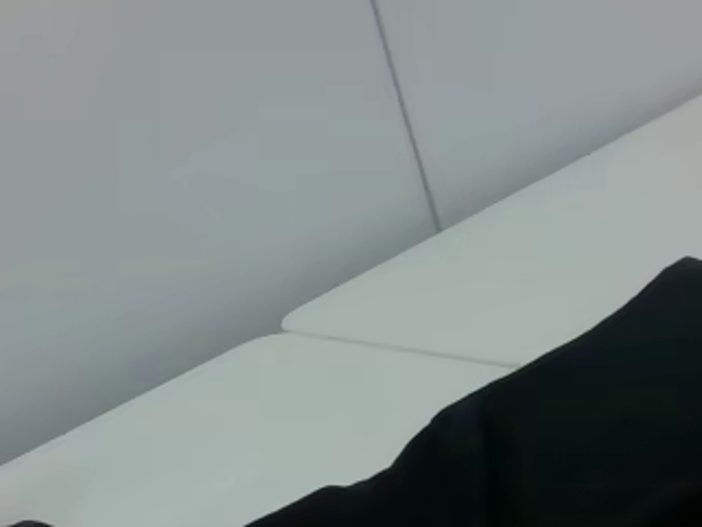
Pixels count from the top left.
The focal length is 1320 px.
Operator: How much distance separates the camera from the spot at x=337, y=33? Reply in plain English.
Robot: The spot at x=337, y=33 is at a depth of 97.7 centimetres.
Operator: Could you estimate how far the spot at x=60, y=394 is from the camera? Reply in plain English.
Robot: In this image, the depth of the spot at x=60, y=394 is roughly 89.3 centimetres.
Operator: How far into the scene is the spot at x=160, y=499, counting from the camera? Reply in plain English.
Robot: In this image, the depth of the spot at x=160, y=499 is roughly 68.4 centimetres.
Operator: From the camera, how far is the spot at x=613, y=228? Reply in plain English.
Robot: The depth of the spot at x=613, y=228 is 88.6 centimetres.
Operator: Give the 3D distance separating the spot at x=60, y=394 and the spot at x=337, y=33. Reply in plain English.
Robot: The vector from the spot at x=60, y=394 to the spot at x=337, y=33 has a length of 32.8 centimetres.
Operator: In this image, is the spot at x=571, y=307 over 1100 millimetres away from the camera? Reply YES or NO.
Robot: NO
